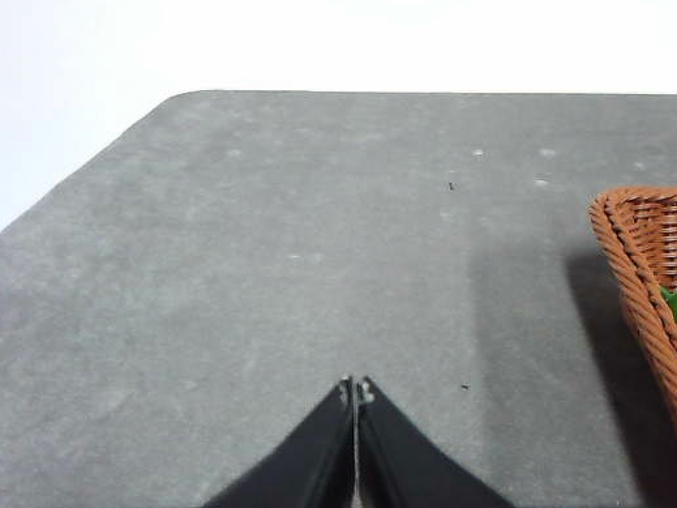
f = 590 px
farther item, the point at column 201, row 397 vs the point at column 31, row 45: The point at column 31, row 45
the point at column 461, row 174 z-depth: 21 inches
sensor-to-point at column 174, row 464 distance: 10 inches
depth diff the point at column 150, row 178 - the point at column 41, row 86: -9 inches
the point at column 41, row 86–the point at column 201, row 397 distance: 25 inches
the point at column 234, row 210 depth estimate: 19 inches
